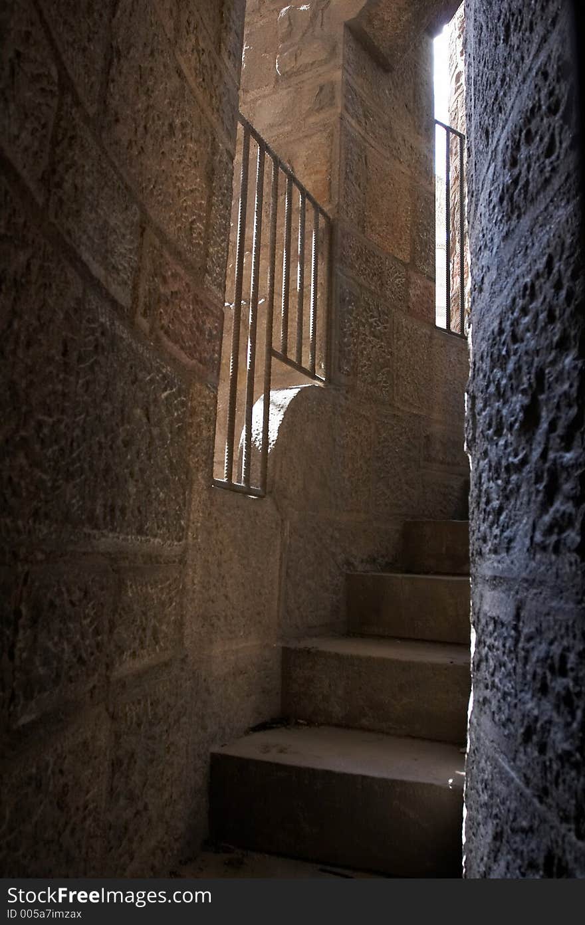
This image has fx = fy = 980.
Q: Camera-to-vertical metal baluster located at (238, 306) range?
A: approx. 9.0 feet
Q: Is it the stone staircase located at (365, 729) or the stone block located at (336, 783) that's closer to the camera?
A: the stone block
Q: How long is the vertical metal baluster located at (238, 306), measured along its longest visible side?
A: approx. 3.4 feet
